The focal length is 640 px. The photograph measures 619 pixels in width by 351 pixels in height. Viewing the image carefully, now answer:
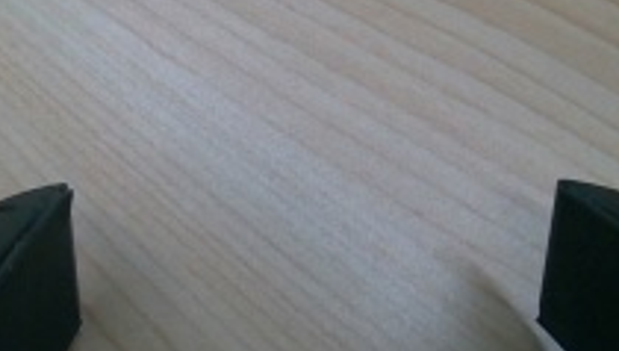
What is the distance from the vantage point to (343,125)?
4.82 inches

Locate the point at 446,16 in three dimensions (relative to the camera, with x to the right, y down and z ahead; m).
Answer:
(0.029, -0.034, 0.138)

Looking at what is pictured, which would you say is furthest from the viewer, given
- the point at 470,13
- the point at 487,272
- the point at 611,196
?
the point at 470,13

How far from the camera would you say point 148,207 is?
11.0 centimetres

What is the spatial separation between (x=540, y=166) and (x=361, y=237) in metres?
0.04

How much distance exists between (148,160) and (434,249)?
5.3cm

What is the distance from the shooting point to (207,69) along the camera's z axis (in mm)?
124

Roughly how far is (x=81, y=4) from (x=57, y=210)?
0.212 feet

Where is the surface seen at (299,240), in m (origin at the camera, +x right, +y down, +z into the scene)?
(-0.002, 0.011, 0.111)

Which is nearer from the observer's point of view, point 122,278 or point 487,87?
point 122,278

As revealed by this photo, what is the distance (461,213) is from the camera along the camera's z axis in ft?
0.39

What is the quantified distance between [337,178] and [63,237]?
5.2cm

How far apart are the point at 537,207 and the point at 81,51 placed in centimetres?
9.1

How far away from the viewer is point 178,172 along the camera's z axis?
0.11m

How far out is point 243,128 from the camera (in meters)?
0.12

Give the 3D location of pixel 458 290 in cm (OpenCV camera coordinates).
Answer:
(2.5, 1.9, 11.1)

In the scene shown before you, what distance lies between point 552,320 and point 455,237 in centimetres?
2.0

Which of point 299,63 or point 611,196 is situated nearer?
point 611,196

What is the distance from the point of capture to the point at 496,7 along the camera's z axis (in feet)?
0.46

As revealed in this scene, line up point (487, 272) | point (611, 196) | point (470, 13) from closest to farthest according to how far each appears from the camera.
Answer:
point (611, 196) → point (487, 272) → point (470, 13)

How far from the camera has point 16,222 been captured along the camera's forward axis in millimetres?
73

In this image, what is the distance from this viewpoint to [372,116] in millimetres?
124

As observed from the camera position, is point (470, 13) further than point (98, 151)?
Yes
